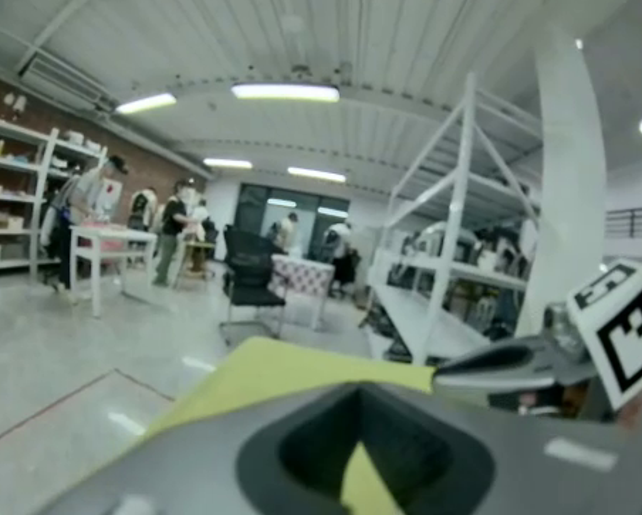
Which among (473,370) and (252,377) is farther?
(252,377)

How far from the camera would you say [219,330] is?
2.020m

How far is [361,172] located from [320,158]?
93.6 cm

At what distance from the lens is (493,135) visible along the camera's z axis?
953 millimetres

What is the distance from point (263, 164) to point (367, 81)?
3515 mm

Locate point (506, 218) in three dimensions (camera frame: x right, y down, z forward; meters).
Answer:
(1.230, -0.296, 1.117)

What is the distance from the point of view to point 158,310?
2.128 metres

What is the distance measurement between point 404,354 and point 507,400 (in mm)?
1516

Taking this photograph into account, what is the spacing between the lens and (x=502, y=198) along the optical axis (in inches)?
34.10

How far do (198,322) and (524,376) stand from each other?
100.89 inches

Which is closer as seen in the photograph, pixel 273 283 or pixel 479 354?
pixel 479 354

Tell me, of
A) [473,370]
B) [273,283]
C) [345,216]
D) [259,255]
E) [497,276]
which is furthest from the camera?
[345,216]

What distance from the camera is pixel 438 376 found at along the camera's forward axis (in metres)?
0.154

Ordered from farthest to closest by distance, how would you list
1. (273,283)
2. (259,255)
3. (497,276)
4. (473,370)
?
(273,283)
(259,255)
(497,276)
(473,370)

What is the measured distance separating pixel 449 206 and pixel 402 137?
89.87 inches

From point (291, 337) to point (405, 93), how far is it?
2.980 metres

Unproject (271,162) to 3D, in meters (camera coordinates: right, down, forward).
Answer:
(-1.196, -2.252, 4.965)

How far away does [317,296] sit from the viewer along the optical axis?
235.1 centimetres

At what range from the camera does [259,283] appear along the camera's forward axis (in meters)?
2.196

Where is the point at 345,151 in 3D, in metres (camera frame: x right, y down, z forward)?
(0.438, -2.070, 3.958)

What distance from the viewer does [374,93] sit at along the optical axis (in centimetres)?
209.8

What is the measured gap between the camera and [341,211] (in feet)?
16.300
